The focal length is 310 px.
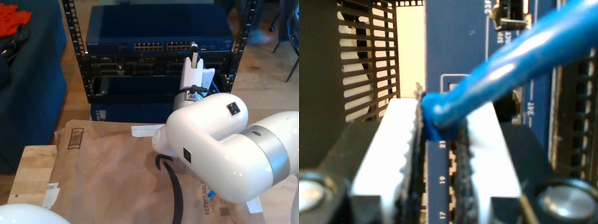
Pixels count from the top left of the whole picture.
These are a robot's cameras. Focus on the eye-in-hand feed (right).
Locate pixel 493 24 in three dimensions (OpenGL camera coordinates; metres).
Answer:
(0.015, 0.030, -0.107)

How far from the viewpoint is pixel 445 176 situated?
123 mm

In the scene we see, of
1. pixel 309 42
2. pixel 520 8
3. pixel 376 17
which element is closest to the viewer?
pixel 520 8

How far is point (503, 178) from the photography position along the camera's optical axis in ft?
0.226

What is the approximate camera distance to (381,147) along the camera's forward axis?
80 millimetres

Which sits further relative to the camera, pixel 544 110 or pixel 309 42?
pixel 309 42

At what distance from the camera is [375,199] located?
0.063 meters

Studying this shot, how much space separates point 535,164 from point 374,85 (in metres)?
0.389

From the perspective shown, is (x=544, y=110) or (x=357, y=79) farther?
(x=357, y=79)

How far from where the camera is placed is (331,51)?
328mm

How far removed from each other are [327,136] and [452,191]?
24.4 centimetres

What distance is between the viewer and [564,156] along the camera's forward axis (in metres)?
0.102

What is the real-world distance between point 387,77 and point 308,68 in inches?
7.69

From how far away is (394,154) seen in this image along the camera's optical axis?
0.253ft

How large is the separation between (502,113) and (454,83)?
0.82 inches

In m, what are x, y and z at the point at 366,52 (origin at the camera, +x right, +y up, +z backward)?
(-0.106, 0.078, -0.410)

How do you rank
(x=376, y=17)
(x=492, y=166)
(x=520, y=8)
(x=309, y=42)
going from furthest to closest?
(x=376, y=17), (x=309, y=42), (x=520, y=8), (x=492, y=166)

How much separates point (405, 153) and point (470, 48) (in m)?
0.049

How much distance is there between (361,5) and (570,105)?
1.158 ft

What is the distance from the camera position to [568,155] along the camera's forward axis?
10.2 cm

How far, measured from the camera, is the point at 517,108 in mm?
112

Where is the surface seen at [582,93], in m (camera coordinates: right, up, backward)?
(0.042, 0.006, -0.098)
